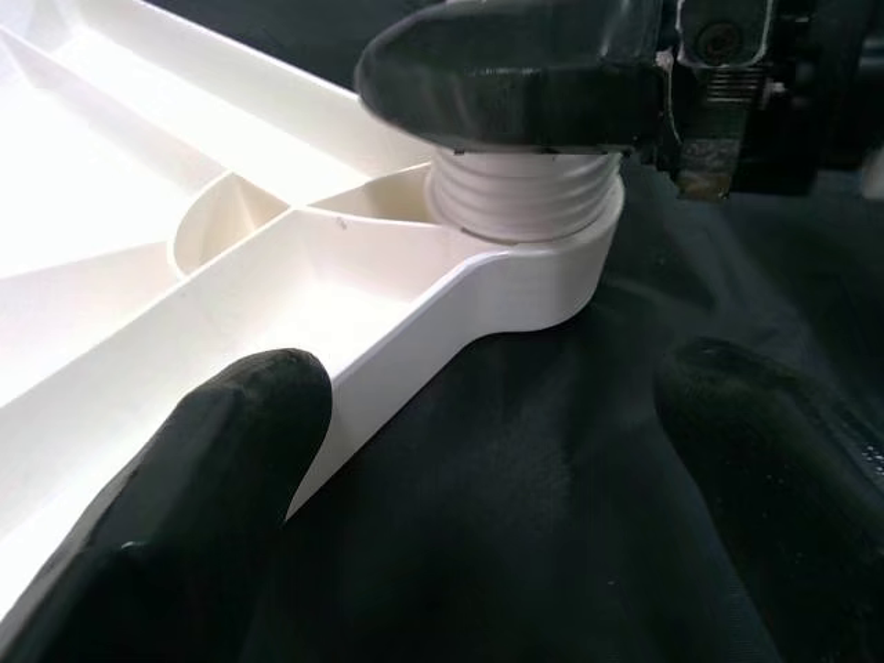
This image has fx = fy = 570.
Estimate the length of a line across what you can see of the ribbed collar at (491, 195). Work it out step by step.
Actual size ~ 4.8 cm
Endpoints: (425, 193), (605, 200)
Size in the image = sqrt((605 - 425)**2 + (200 - 193)**2) = 180 px
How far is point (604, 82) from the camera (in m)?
0.090
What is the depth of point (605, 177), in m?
0.142
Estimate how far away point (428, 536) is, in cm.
14.1
